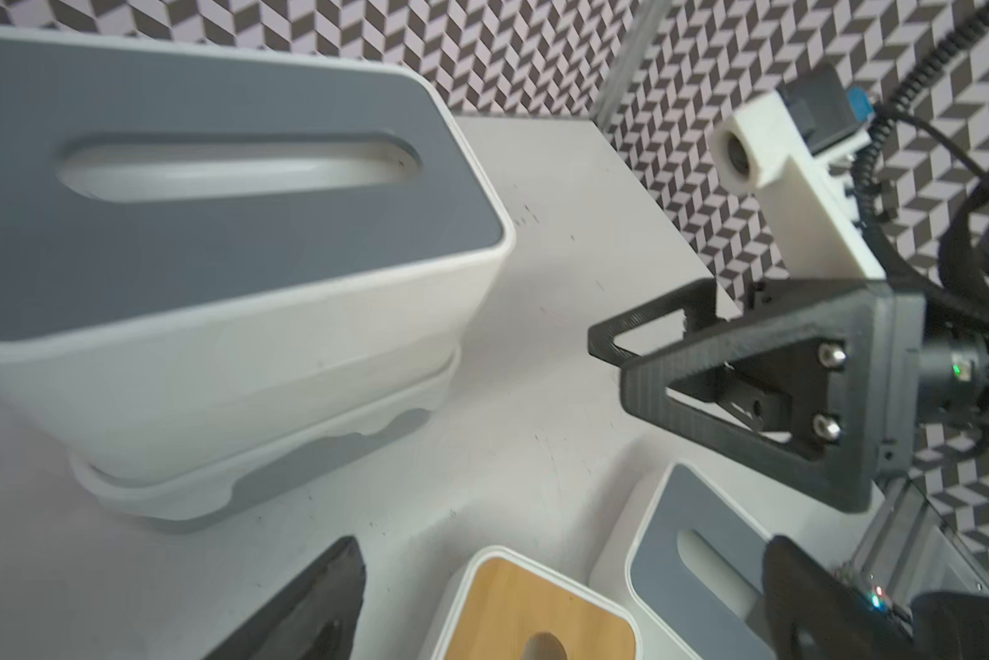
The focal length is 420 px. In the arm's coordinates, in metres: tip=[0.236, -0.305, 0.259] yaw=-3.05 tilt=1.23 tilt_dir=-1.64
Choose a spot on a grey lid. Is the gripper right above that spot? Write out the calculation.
Grey lid: pixel (52, 261)
Where the gripper would land: (379, 645)
Offset right in the picture ≈ -0.139 m
Offset up in the picture ≈ 0.067 m
Picture right, in the arm's axes = (cos(yaw), sin(yaw)) = (cos(-3.05), sin(-3.05)) = (-0.996, -0.091)
Picture up, in the arm's axes = (-sin(yaw), cos(yaw)) = (0.091, -0.996)
Move = offset right · picture right + offset up · picture up = -0.139 · (-0.996, -0.091) + 0.067 · (0.091, -0.996) = (0.145, -0.054) m
Goal = tip + move = (0.236, -0.305) + (0.145, -0.054) = (0.381, -0.359) m
Length of the move = √(0.145² + (-0.054)²) = 0.155 m
Lined up (within 0.02 m)? 0.155 ≥ 0.02, so no
